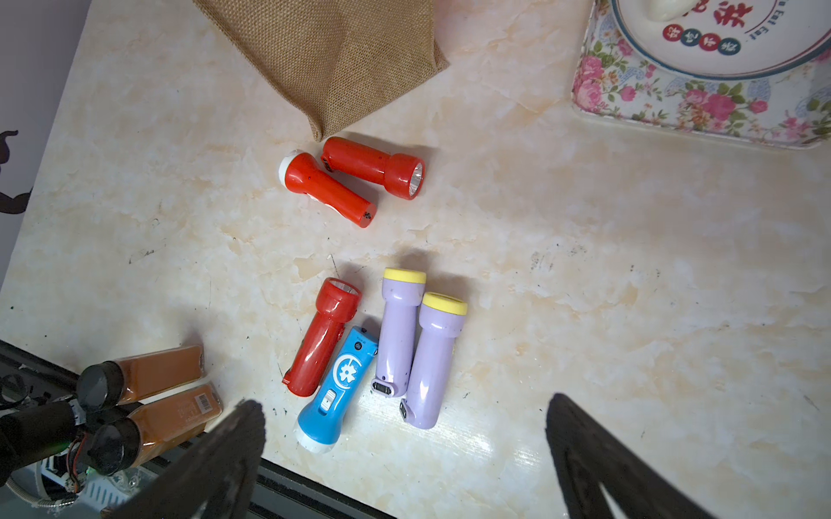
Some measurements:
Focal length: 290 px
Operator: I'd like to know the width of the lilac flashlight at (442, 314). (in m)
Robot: Probably around 0.036 metres.
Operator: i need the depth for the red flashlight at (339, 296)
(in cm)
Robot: It's 30.7 centimetres away.
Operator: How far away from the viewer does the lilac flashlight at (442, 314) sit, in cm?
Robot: About 28.1 centimetres.
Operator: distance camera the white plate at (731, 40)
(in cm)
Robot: Roughly 28.8 centimetres from the viewpoint.
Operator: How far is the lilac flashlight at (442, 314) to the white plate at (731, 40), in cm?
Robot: Roughly 38.4 centimetres in a straight line.
